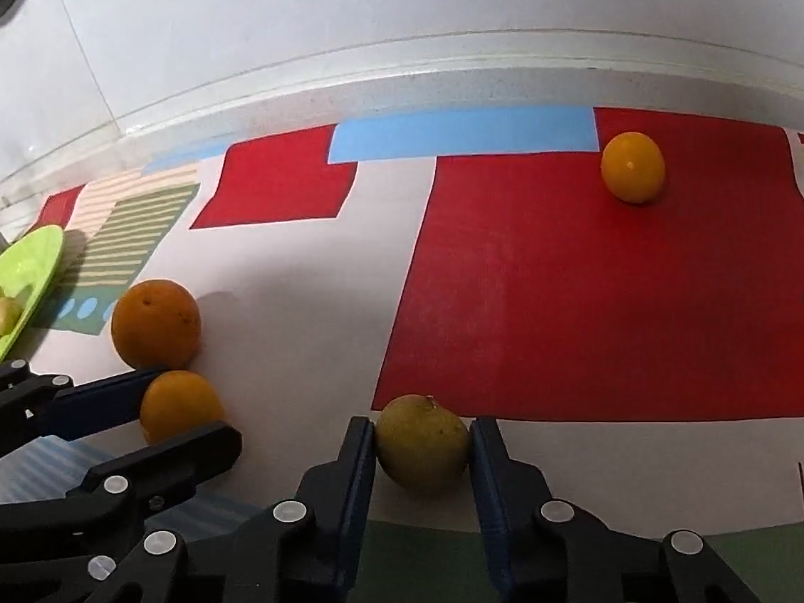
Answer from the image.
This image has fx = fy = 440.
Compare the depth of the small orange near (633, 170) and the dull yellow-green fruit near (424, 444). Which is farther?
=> The small orange
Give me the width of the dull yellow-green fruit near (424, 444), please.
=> Around 2.8 cm
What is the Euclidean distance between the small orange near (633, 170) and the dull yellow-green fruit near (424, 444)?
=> Around 14.9 cm
